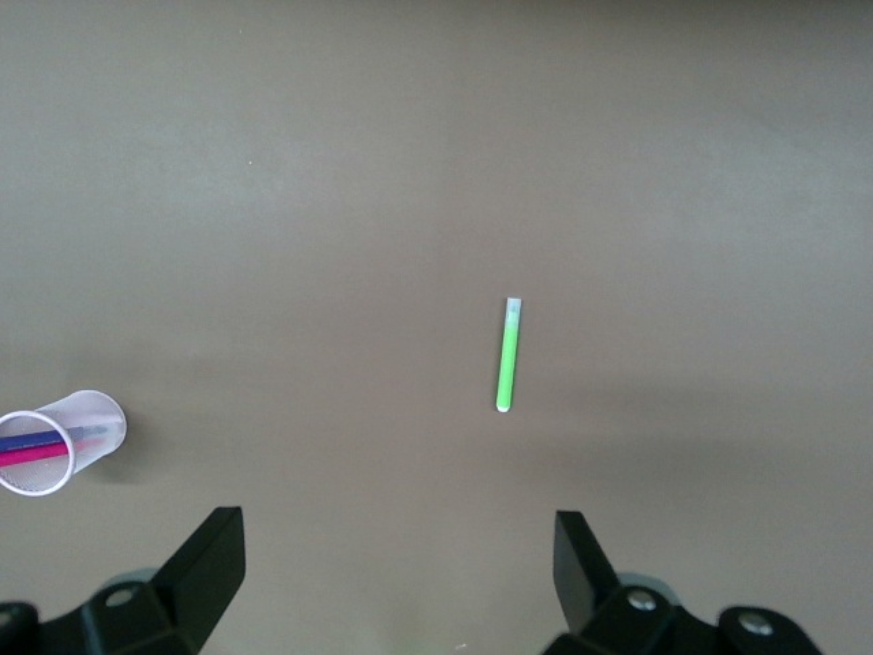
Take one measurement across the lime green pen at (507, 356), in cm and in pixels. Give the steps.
Physical size ≈ 13.1 cm
Edges: (502, 411), (514, 297)
Size in the image = √((514 - 502)² + (411 - 297)²) = 115 px
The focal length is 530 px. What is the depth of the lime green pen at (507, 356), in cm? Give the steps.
Depth = focal length · physical size / size in the image = 530 · 13.1 / 115 = 60.4 cm
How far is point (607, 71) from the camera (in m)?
0.556
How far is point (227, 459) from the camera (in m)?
0.628
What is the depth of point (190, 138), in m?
0.571
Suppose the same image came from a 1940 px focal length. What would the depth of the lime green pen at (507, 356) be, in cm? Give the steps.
Depth = focal length · physical size / size in the image = 1940 · 13.1 / 115 = 221.0 cm
